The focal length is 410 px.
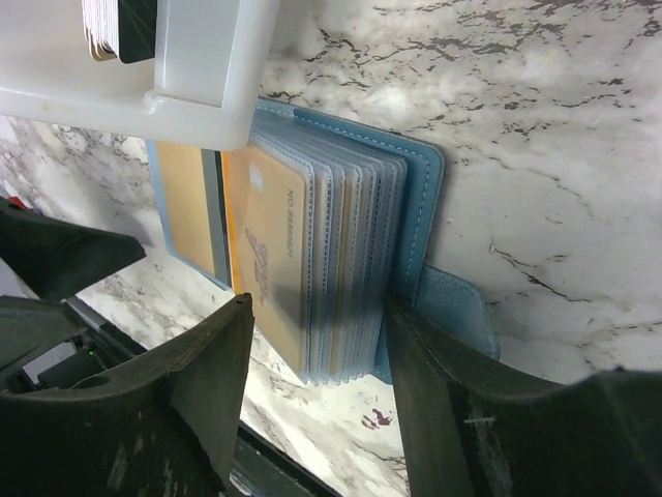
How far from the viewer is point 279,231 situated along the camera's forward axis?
13.5 cm

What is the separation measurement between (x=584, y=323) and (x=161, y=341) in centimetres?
31.4

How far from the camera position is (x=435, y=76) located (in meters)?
0.110

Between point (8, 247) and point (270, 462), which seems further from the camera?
point (270, 462)

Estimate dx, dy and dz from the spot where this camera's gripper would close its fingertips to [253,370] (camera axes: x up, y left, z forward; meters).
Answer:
(-0.055, 0.044, 0.104)

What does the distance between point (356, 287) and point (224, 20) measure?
8.6 cm

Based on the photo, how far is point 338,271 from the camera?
13.0 centimetres

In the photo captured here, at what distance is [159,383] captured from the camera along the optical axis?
0.241ft

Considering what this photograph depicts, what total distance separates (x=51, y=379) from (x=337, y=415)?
354 mm

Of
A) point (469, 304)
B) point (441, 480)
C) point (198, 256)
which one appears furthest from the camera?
point (198, 256)

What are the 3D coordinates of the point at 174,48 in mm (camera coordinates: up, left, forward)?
(53, 42, 104)

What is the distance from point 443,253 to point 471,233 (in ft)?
0.041

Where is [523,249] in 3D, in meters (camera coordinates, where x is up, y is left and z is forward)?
(0.001, -0.054, 0.115)

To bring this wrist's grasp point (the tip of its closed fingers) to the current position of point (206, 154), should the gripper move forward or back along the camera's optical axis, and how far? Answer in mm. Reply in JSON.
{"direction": "forward", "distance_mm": 18}

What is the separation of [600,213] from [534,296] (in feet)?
0.101

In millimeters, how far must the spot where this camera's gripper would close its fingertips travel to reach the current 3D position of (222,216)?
64

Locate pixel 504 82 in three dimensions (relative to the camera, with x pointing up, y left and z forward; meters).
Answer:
(0.042, -0.042, 0.100)

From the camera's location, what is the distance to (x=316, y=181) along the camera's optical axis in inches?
4.47

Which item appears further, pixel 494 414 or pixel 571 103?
pixel 571 103

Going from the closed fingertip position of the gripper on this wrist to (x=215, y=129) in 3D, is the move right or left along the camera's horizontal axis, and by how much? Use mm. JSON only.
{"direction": "left", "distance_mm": 29}

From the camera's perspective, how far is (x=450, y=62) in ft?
0.348

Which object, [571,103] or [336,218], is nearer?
[571,103]

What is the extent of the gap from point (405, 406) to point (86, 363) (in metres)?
0.441

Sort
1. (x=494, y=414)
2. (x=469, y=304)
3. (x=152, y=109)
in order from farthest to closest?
(x=469, y=304)
(x=152, y=109)
(x=494, y=414)

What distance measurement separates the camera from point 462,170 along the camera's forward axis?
116mm

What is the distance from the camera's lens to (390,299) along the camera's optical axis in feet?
0.453

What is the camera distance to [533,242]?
0.113 metres
